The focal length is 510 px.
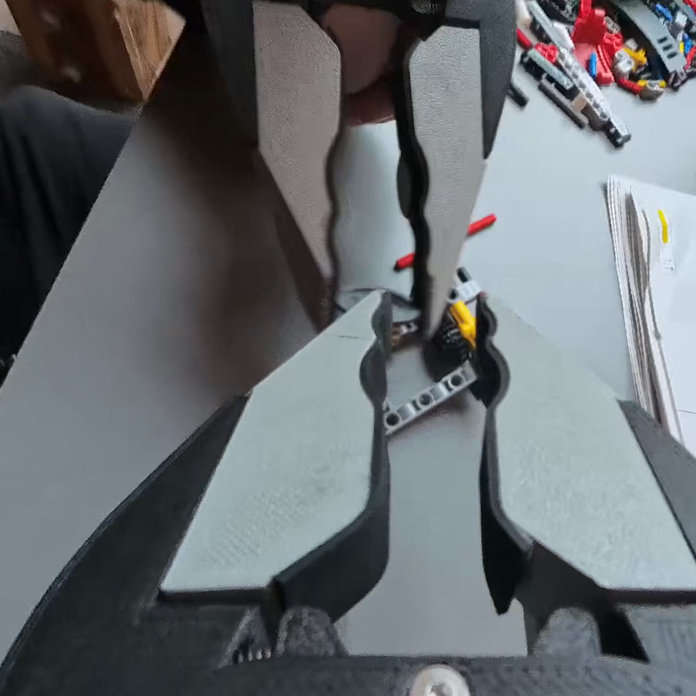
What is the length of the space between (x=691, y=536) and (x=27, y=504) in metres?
0.20

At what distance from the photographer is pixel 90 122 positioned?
406mm

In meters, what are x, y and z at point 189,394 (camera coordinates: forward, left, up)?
(0.210, 0.056, -0.018)

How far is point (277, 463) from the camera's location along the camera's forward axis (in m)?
0.08

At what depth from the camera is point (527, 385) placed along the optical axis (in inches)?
3.69

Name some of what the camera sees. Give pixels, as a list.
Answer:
- red axle [479,225]

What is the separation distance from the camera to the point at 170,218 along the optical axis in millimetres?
237

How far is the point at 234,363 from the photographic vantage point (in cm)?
21.7

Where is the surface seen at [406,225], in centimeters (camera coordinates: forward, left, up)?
(25.2, -3.3, 6.1)

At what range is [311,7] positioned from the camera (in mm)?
155

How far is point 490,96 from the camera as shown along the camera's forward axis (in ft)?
0.53

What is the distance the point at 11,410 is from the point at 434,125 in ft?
0.57

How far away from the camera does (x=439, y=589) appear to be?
19.2cm
